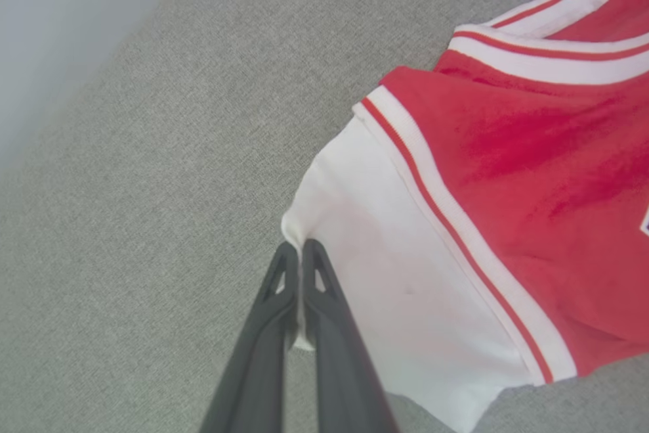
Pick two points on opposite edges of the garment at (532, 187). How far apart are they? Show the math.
True span ≈ 18.4 cm
Endpoints: (481, 25), (591, 371)
Apparent span = √((591 − 481)² + (371 − 25)²) = 363 px
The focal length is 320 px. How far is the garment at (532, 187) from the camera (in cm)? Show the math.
Depth = focal length × true span / apparent span = 320 × 18.4 / 363 = 16.2 cm
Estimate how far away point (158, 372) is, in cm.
19.2
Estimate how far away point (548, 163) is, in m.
0.153
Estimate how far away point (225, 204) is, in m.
0.192
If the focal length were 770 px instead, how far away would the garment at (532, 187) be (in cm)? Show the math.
Depth = focal length × true span / apparent span = 770 × 18.4 / 363 = 39.0 cm
